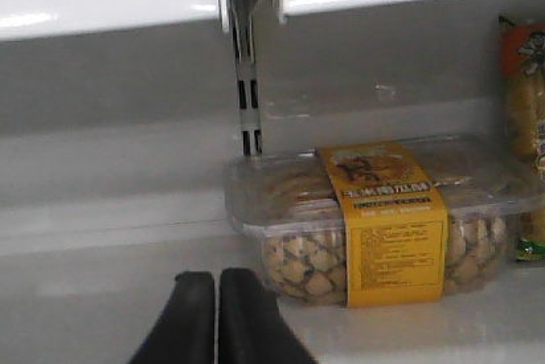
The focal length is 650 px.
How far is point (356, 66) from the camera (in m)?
0.60
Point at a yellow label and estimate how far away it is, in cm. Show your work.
Position in the image: (377, 223)
Edge pixels: (344, 230), (447, 211)
Size in pixels = √((447 − 344)² + (230 − 211)²) = 105 px
Actual size ≈ 7.3 cm
Depth = focal length × actual size / size in pixels = 650 × 7.3 / 105 = 45.2 cm
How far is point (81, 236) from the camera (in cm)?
67.1
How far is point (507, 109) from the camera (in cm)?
57.3
